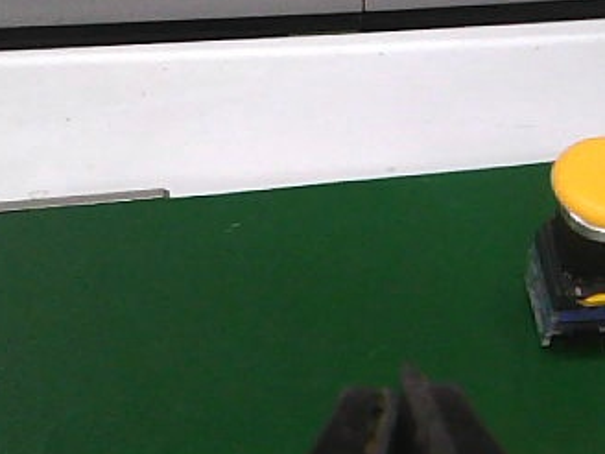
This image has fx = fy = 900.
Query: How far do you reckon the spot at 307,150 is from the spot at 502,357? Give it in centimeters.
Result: Around 20.3 cm, point to point.
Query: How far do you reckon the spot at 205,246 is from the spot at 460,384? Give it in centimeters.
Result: Around 11.5 cm, point to point.
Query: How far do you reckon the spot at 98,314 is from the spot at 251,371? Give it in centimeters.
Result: Around 6.3 cm, point to point.
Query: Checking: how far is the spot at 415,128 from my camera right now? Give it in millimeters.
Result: The depth is 501 mm.
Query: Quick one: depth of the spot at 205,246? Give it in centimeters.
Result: 36.1 cm.
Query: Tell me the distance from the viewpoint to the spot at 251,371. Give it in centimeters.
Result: About 32.4 cm from the camera.
